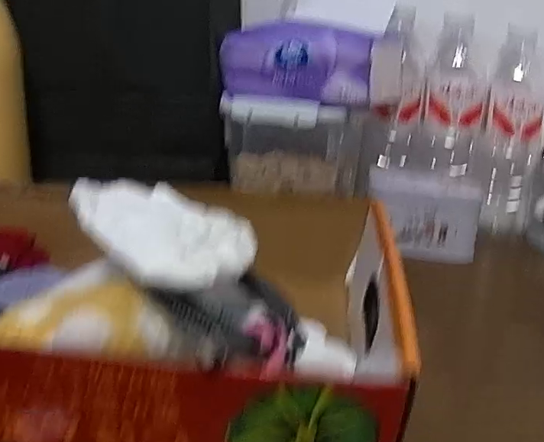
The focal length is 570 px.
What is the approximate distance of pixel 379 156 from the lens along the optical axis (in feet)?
1.840

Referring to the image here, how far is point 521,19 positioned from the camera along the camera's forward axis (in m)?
0.541

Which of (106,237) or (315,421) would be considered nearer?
(315,421)

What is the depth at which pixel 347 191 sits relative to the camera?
524 millimetres

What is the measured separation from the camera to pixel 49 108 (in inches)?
21.89

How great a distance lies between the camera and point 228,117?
0.504 m

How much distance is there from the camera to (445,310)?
1.332ft

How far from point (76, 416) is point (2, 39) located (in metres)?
0.373

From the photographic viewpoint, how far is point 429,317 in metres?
0.395

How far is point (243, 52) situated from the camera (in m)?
0.483

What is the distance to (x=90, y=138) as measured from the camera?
1.819 feet

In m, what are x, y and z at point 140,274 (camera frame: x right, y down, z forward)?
(-0.051, 0.020, 0.218)

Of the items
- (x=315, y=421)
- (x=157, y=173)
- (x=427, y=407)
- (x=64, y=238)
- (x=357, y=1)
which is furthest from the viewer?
(x=157, y=173)

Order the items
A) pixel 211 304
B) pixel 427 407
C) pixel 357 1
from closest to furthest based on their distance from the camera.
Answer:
pixel 211 304, pixel 427 407, pixel 357 1

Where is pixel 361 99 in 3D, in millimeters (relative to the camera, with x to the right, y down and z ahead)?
(73, -100, 455)

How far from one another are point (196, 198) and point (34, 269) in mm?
134

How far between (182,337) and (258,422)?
46 millimetres

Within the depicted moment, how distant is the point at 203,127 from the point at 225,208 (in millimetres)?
137

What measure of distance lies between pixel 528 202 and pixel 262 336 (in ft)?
1.488

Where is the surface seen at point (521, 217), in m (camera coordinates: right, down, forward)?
(0.268, -0.013, 0.572)

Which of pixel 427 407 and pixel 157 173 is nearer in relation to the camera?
pixel 427 407

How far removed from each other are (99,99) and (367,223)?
0.301m
